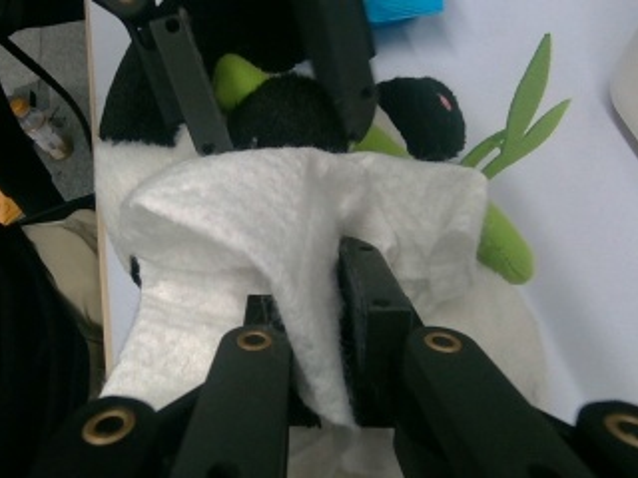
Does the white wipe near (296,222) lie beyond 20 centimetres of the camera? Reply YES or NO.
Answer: NO
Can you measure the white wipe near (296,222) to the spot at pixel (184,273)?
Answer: Around 3.0 centimetres
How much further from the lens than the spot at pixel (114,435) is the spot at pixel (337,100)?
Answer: Around 5.8 centimetres
